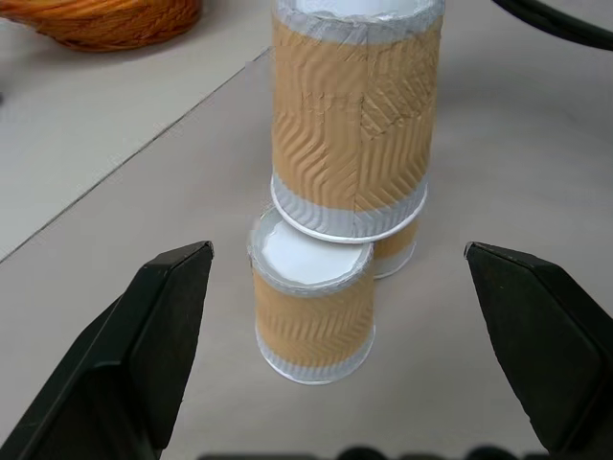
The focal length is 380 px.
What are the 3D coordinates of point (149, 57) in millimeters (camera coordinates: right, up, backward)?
(-180, 200, -426)

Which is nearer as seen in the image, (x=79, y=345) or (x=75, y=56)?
(x=79, y=345)

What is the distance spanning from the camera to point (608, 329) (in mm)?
62

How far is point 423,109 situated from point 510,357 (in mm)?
79

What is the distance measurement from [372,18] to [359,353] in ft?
0.52

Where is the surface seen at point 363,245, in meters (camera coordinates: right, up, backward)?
(0.024, -0.006, -0.159)

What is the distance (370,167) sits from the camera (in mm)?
129

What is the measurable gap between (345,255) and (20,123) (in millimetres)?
381

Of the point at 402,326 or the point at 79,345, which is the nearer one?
the point at 79,345

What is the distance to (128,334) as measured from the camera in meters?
0.06

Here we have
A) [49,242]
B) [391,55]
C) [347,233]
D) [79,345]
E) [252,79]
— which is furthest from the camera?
[252,79]

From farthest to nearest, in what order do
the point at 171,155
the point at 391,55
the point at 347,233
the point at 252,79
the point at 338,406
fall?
1. the point at 252,79
2. the point at 171,155
3. the point at 338,406
4. the point at 347,233
5. the point at 391,55

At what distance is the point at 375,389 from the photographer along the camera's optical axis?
0.652 feet

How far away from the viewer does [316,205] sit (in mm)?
142

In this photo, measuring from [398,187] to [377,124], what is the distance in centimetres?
3.0

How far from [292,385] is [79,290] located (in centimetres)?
15.5

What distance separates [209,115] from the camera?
35.7cm

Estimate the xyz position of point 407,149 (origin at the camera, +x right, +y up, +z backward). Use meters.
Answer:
(0.034, 0.028, -0.129)

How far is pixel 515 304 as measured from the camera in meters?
0.08

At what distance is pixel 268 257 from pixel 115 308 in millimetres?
97

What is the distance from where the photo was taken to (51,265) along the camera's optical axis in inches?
10.20

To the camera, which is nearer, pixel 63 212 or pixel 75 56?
pixel 63 212

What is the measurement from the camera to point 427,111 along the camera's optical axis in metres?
0.13
